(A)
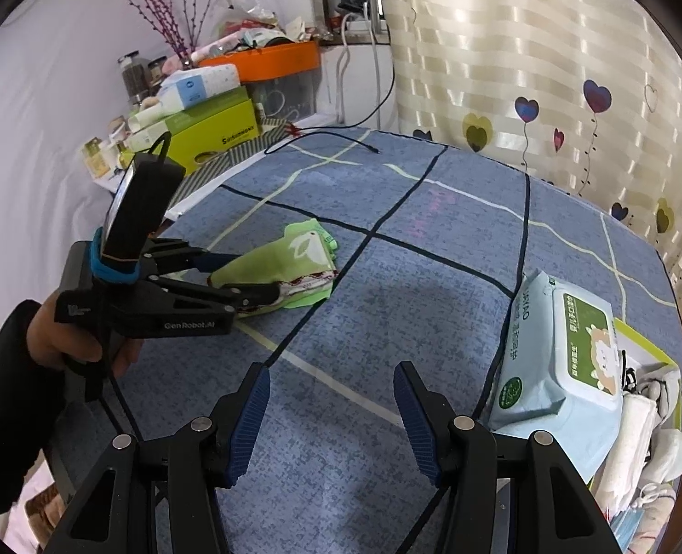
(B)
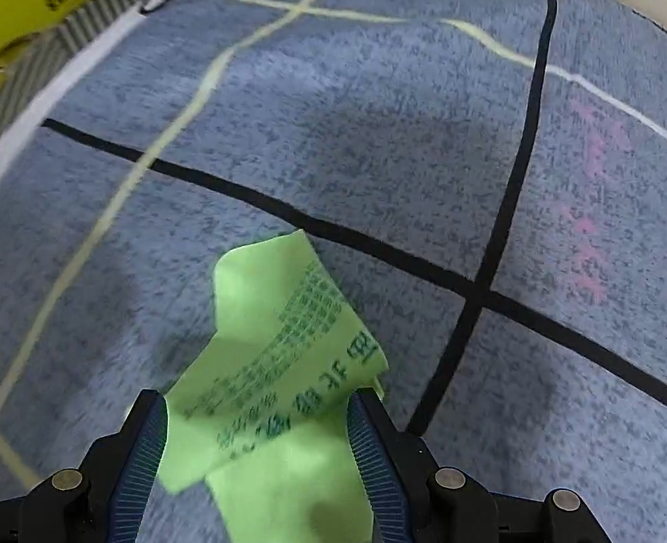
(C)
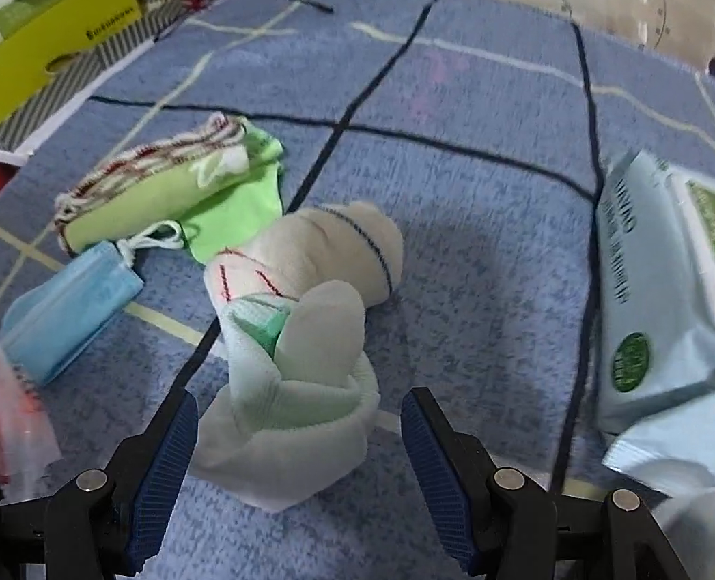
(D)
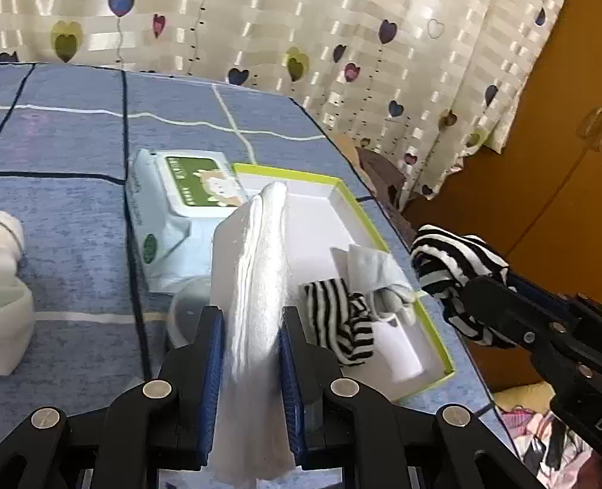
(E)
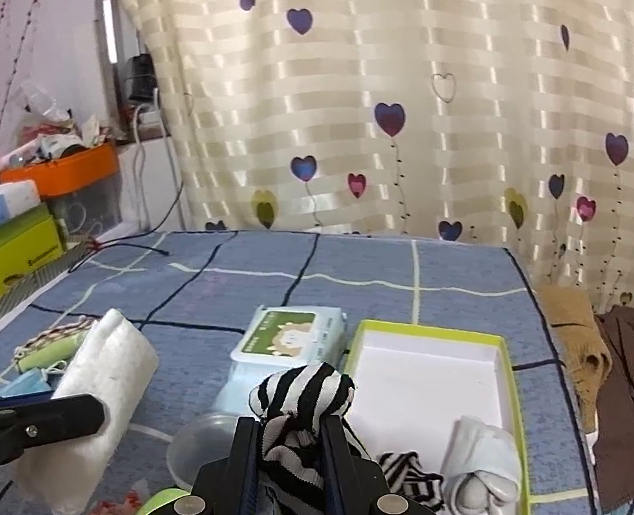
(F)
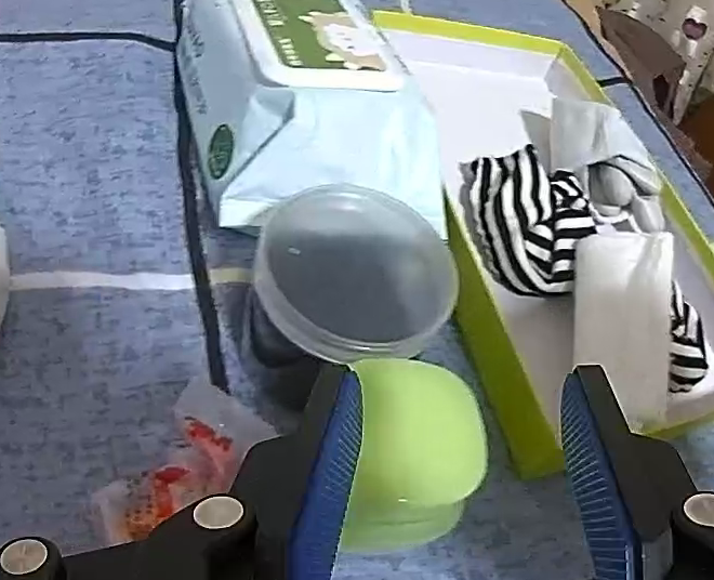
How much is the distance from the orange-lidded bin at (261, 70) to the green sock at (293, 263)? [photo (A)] 49.7 cm
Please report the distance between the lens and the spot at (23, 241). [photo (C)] 22.4 cm
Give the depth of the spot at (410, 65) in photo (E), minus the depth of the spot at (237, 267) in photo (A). 37.7 cm
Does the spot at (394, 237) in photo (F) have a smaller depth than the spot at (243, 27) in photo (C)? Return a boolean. true
